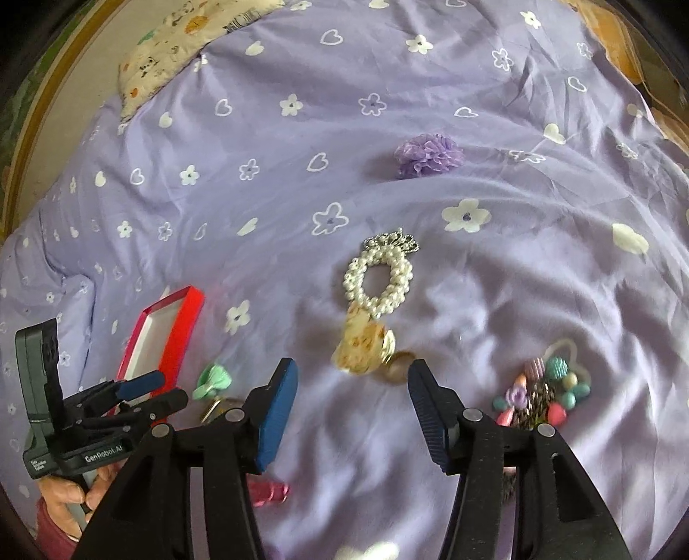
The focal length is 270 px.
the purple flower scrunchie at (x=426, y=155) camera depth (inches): 9.6
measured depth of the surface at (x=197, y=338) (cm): 28.8
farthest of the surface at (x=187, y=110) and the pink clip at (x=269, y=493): surface at (x=187, y=110)
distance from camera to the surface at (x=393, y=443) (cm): 13.5
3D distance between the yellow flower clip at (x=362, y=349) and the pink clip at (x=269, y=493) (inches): 4.6
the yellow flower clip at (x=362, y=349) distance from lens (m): 0.164
